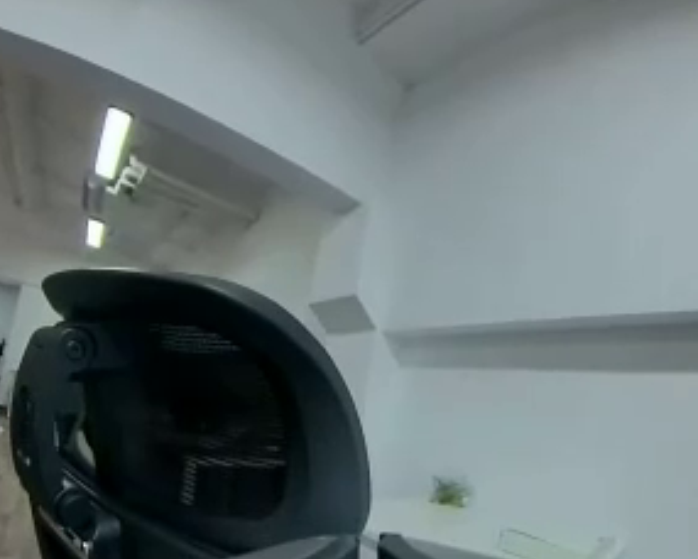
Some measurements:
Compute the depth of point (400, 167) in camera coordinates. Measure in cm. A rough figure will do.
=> It's 217cm away.
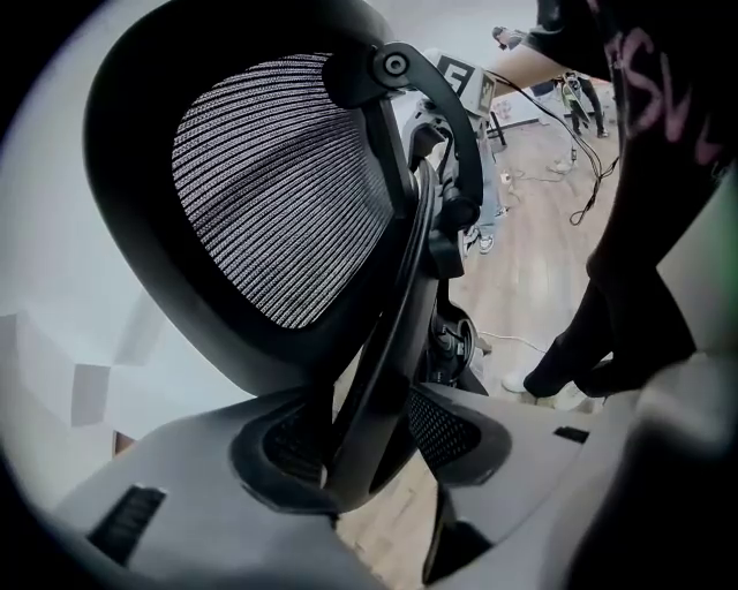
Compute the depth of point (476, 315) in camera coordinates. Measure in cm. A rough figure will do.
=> It's 104cm away.
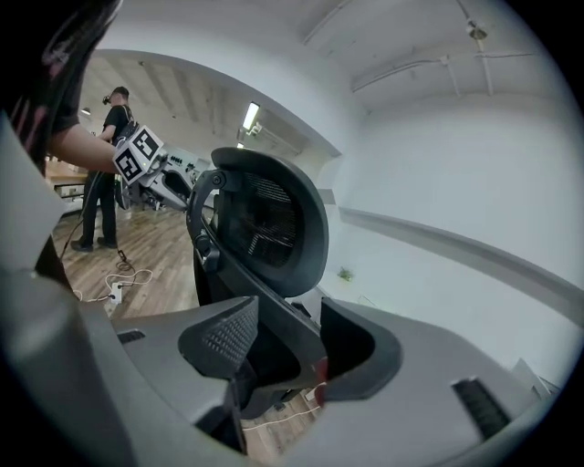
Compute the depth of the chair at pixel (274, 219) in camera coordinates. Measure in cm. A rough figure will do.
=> It's 19cm away.
